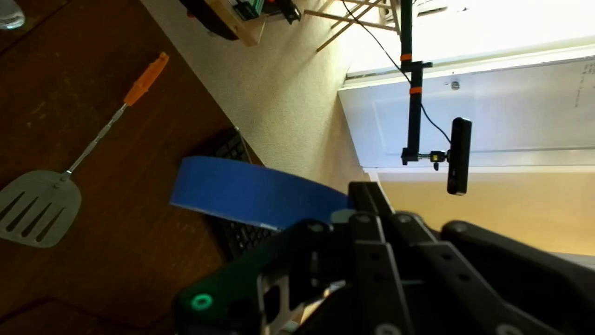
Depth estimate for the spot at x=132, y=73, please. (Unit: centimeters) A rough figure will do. 47 centimeters
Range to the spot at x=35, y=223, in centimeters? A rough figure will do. 35 centimeters
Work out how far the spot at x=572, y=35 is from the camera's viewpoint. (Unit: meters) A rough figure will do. 2.25 meters
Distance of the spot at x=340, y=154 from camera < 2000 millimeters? No
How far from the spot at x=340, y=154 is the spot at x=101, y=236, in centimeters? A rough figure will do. 246 centimeters
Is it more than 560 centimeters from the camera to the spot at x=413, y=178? No
